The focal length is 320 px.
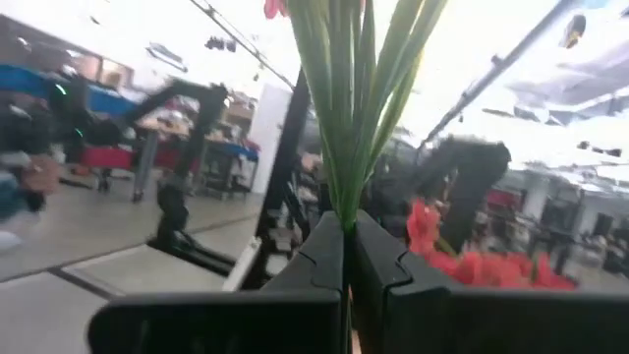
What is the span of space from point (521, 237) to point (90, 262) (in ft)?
15.816

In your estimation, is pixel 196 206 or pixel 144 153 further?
pixel 196 206

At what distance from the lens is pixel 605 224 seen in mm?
3923

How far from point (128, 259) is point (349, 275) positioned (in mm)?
2608

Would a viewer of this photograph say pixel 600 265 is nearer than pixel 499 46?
No

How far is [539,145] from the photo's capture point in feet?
13.792

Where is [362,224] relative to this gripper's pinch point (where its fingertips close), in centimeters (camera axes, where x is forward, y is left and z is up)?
(-1.6, -0.4, 0.4)

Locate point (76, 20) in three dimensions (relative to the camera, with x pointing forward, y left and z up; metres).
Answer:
(3.584, 2.689, 1.757)

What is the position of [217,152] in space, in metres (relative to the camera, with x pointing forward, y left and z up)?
(4.526, 1.352, 0.314)

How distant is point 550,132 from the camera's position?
4148mm

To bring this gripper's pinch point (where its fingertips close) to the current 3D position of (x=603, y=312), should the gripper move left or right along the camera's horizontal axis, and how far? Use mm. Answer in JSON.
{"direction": "right", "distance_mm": 21}

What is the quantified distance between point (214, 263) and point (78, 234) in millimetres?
2353

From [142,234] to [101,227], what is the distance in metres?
0.325

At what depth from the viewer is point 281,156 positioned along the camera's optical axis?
0.643m

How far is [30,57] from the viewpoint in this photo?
3416 millimetres

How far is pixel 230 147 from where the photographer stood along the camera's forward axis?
15.096 feet

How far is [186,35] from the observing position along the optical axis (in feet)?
14.040

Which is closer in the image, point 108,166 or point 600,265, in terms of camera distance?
point 108,166

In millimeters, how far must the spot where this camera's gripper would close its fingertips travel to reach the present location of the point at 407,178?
430

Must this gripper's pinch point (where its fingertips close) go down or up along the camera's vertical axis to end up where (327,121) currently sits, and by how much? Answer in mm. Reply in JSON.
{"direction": "up", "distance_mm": 36}

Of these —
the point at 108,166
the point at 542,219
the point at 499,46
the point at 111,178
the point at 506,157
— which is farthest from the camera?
the point at 542,219

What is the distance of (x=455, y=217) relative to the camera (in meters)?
0.567

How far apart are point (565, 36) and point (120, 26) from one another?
4751 millimetres

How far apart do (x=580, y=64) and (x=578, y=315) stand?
4677mm

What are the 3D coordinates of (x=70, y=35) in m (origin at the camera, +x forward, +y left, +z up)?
(3.571, 2.746, 1.573)

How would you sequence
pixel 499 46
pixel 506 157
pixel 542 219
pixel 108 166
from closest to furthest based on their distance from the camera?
1. pixel 506 157
2. pixel 499 46
3. pixel 108 166
4. pixel 542 219

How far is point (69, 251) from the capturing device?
7.061 ft
